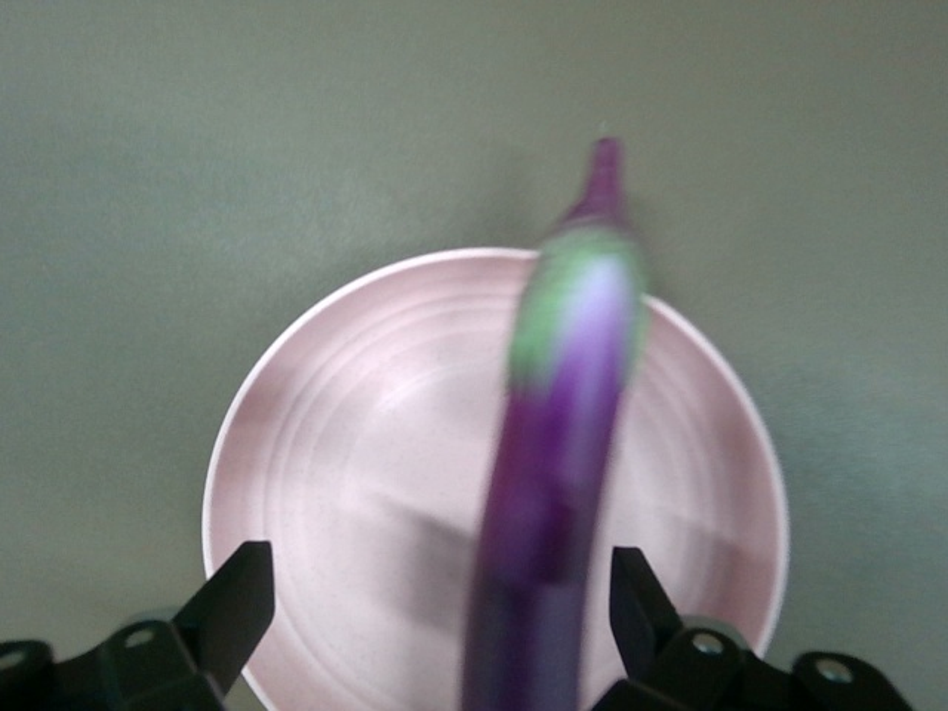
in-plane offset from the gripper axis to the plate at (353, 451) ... left: 3.6 cm, up: 2.5 cm
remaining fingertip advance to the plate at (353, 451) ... 5.1 cm
